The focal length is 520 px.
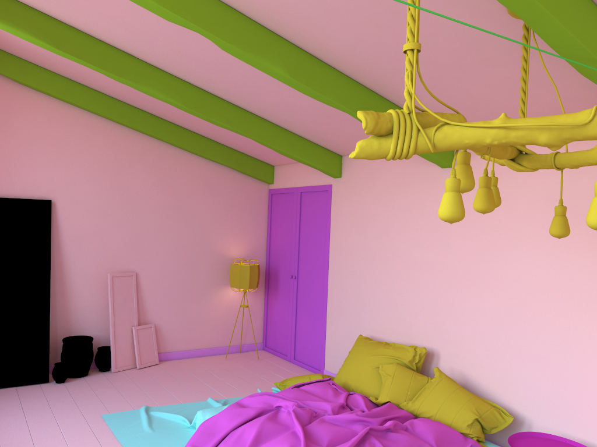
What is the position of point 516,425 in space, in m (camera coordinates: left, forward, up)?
(-1.90, 4.50, -1.71)

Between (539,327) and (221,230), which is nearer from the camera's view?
(539,327)

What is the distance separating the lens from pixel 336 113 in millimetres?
5302

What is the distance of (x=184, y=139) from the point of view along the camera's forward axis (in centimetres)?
733

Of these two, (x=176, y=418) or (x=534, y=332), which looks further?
(x=176, y=418)

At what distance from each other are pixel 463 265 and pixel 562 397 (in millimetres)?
1422

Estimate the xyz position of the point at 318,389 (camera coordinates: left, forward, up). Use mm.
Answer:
(-199, 5110, -1580)

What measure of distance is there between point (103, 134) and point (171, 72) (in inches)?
77.7

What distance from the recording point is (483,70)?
12.3 feet

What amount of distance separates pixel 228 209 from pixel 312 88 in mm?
3949

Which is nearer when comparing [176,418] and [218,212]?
[176,418]

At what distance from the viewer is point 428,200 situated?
544 centimetres

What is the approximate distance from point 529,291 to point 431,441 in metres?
1.52

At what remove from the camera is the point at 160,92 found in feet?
17.7

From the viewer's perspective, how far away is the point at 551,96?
12.7 ft

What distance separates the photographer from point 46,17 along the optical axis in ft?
15.7

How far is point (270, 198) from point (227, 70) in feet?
11.2

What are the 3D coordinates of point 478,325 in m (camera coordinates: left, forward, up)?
(-1.69, 4.87, -0.90)

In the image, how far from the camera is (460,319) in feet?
16.5

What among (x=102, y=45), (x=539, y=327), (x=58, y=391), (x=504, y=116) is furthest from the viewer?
(x=58, y=391)

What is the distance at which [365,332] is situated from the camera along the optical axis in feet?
20.4

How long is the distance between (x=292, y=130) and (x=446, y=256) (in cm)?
236

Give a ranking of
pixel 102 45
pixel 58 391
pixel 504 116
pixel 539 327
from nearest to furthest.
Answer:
pixel 504 116 < pixel 539 327 < pixel 102 45 < pixel 58 391
